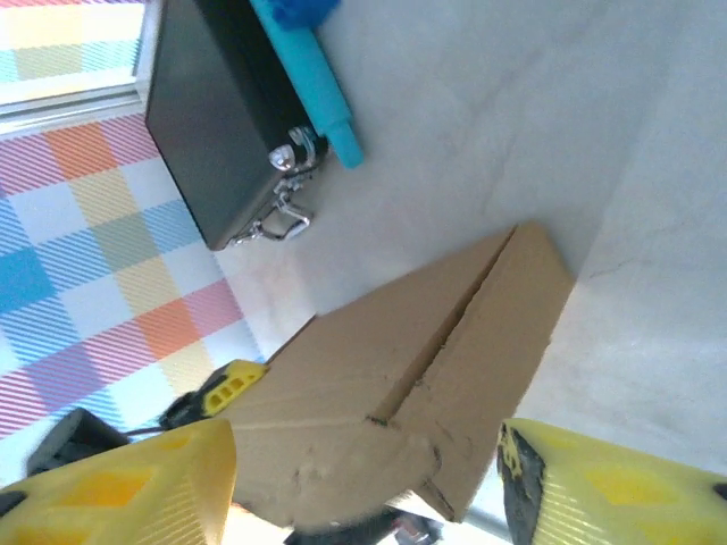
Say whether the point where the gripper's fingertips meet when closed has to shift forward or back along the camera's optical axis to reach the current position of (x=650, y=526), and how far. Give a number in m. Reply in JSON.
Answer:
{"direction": "back", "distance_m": 0.036}

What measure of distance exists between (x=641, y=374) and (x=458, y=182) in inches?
6.46

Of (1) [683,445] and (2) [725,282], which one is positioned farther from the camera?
(1) [683,445]

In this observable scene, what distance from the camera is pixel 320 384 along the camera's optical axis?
0.878 feet

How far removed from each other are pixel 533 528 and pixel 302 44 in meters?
0.354

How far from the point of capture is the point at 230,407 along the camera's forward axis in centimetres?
38.6

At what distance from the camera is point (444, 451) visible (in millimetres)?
183

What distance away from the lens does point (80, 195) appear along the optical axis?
77.0 centimetres

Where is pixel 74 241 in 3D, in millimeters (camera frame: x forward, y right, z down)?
(758, -486, -56)

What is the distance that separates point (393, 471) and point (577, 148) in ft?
0.620

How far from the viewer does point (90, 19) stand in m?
0.595

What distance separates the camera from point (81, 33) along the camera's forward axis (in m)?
0.613

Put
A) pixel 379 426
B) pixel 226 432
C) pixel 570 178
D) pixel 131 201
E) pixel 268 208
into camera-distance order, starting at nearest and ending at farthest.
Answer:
pixel 226 432 < pixel 379 426 < pixel 570 178 < pixel 268 208 < pixel 131 201

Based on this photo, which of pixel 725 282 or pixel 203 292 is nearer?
pixel 725 282

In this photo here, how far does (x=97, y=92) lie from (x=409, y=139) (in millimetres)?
701

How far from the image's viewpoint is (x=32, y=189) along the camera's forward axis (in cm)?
73.6

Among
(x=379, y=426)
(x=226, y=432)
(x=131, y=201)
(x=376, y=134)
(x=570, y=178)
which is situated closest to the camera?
(x=226, y=432)

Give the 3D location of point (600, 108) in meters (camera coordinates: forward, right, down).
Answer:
(0.220, 0.121, -0.083)

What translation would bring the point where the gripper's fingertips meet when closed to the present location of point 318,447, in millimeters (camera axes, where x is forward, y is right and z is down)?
(100, -19, 40)

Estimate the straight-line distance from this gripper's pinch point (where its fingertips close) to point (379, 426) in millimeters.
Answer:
88

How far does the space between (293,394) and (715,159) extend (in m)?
0.254

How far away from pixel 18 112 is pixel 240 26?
0.589 meters

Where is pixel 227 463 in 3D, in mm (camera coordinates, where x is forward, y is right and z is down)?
(91, -27, 39)

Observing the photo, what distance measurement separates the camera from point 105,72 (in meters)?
0.732

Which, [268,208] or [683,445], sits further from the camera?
[268,208]

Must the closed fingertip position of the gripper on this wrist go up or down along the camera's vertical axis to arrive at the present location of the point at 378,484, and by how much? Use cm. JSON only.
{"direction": "down", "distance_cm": 4.1}

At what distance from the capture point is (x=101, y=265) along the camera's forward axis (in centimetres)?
77.5
